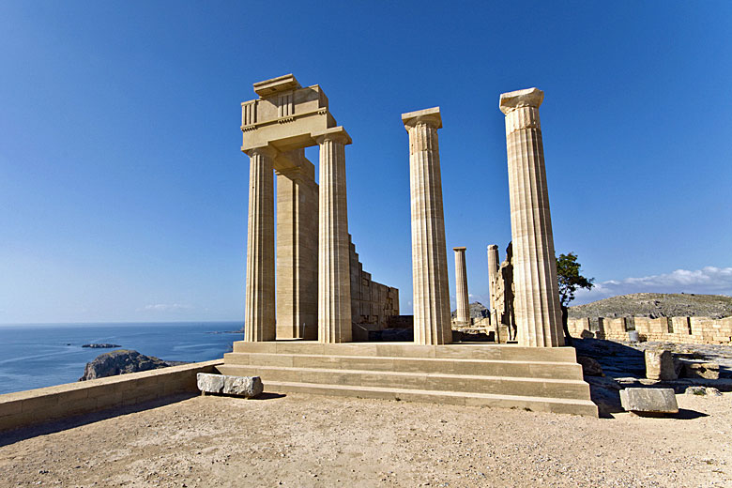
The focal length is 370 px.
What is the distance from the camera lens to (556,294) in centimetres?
1052

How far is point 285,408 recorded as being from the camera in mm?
9242

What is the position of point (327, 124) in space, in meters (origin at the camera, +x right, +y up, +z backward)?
(-1.48, 4.55, -14.11)

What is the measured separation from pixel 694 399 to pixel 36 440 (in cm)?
1501

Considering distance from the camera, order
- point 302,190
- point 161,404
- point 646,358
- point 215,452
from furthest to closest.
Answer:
point 302,190 → point 646,358 → point 161,404 → point 215,452

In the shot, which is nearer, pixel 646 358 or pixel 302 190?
pixel 646 358

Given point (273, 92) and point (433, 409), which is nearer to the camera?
point (433, 409)

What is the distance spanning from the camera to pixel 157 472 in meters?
5.46

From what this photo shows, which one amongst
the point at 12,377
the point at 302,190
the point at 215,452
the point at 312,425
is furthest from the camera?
the point at 12,377

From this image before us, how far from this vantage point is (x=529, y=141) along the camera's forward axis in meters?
11.2

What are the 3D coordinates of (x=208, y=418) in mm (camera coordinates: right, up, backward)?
(-3590, -3976, -8469)

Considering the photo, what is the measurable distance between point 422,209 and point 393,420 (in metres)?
6.68

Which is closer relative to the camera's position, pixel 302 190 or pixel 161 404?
pixel 161 404

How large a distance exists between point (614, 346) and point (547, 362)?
1979 cm

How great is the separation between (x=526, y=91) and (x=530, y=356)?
7.85 m

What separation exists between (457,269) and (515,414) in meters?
20.3

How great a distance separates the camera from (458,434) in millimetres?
7055

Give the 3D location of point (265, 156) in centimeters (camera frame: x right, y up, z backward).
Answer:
(-408, 355, -1500)

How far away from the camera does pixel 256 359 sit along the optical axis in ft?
41.7

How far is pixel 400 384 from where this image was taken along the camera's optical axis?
10391 mm

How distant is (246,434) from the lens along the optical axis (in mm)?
7246

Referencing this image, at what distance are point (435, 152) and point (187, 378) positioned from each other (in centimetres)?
1096

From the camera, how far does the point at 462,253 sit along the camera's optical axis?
28156mm
